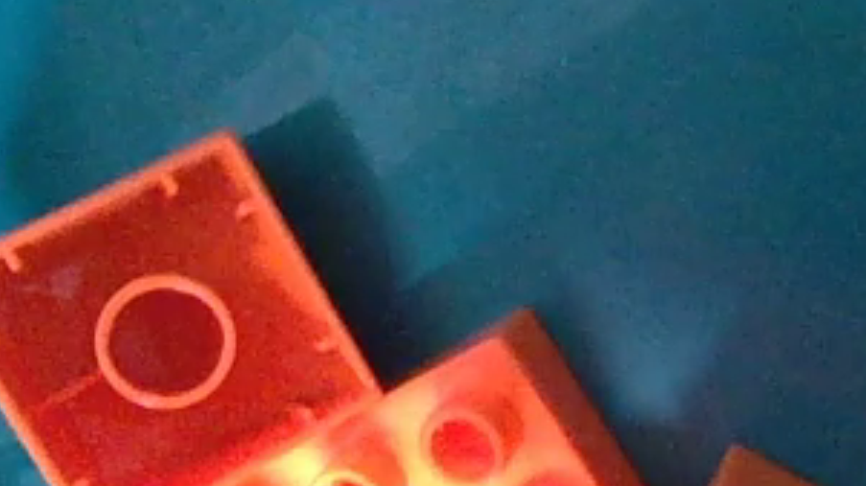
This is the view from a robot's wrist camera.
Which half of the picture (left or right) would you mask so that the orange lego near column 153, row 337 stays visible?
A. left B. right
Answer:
B
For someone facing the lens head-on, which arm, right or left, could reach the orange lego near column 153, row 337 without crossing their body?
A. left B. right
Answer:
B
